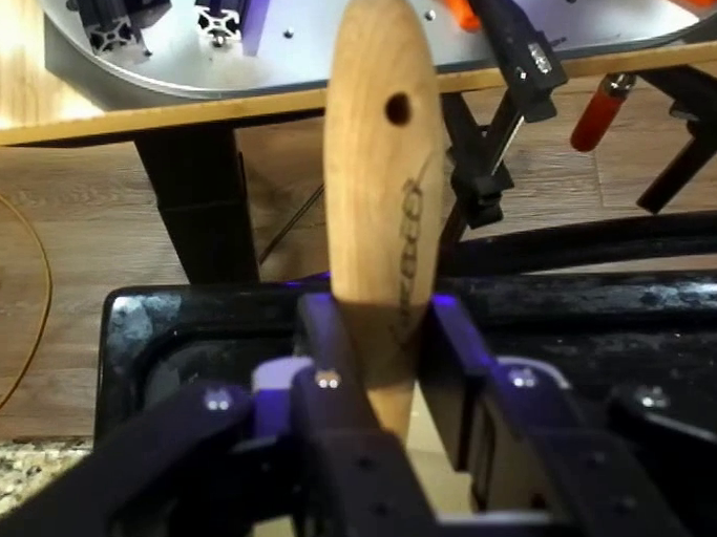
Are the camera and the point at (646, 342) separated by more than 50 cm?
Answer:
nope
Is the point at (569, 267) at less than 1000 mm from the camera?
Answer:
yep
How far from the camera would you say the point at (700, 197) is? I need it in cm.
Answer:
approx. 144.7 cm
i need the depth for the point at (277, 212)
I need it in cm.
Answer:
approx. 138.8 cm
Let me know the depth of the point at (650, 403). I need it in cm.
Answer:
approx. 12.7 cm
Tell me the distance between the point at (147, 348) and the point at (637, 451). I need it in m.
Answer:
approx. 0.263 m
